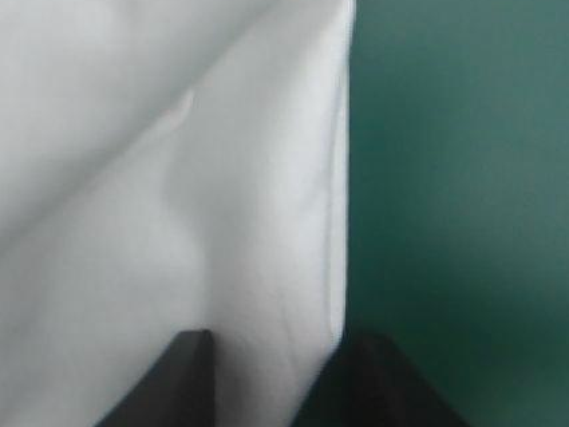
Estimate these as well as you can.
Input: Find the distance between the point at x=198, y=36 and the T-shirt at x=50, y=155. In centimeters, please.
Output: 3.2
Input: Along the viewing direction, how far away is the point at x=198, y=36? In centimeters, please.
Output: 10.6
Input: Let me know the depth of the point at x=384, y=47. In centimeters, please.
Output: 10.9
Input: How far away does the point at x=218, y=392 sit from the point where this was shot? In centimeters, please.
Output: 11.5
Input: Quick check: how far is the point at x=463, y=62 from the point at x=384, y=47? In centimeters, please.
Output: 1.3
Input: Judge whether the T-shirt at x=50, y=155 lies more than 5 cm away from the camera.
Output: yes
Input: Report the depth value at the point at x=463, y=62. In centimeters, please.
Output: 10.9
